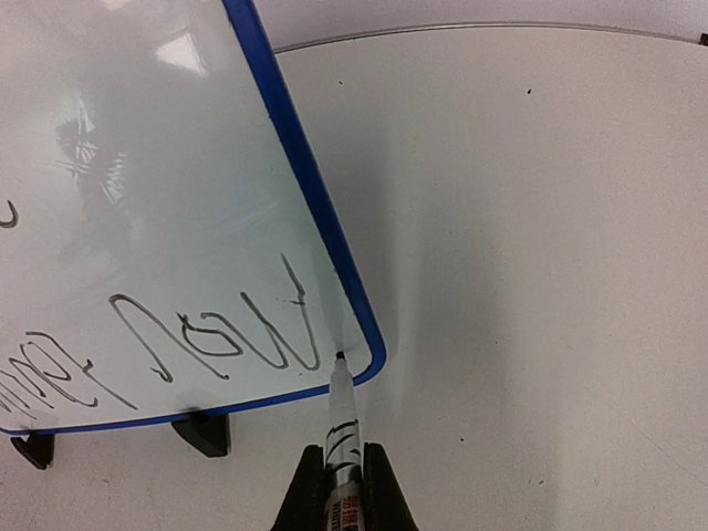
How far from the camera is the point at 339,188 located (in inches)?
9.92

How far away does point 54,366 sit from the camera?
13.9 cm

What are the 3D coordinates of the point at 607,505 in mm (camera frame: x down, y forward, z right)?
(102, 116, 113)

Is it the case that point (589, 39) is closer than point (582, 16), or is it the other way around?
point (589, 39)

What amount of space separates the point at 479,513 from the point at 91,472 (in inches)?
8.94

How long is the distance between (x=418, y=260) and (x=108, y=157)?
0.531 ft

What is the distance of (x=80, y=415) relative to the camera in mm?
170

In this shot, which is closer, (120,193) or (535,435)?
(120,193)

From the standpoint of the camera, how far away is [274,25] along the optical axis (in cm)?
43.7

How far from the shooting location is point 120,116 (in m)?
0.077

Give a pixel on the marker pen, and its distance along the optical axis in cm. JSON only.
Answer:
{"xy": [341, 437], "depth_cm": 9.8}

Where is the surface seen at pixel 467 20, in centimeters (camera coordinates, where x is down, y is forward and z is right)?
(-31.3, 39.4, 15.2)

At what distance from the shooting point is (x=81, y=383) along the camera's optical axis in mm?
148

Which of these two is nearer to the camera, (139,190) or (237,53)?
(237,53)

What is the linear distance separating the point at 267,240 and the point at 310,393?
84mm

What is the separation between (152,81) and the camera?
0.238ft

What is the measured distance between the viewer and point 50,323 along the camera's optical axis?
12.0cm

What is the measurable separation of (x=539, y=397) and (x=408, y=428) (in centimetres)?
6.2
